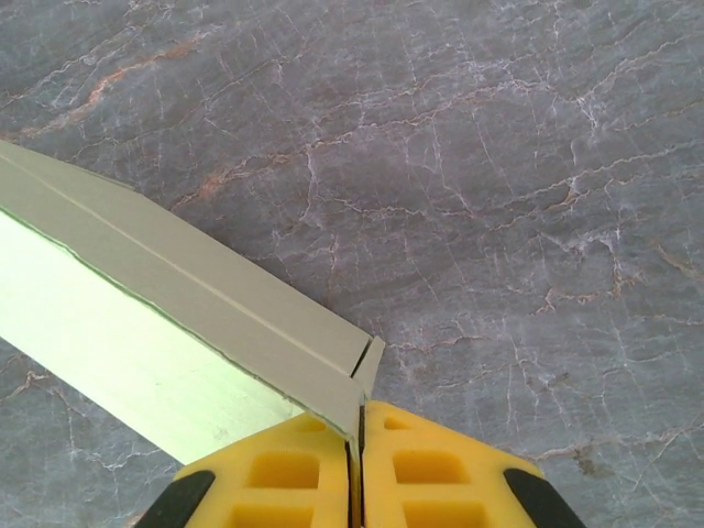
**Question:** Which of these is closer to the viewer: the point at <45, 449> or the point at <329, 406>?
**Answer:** point at <329, 406>

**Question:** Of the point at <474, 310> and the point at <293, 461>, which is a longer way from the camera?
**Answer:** point at <474, 310>

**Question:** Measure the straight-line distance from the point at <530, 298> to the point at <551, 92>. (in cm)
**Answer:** 10.9

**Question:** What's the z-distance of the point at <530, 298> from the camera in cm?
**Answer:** 20.5

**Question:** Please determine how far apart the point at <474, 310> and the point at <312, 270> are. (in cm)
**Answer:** 8.5

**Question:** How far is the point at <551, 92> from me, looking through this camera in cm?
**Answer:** 22.3

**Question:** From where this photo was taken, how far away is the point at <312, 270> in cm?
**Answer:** 22.9

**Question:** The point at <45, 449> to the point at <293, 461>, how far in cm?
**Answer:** 24.4

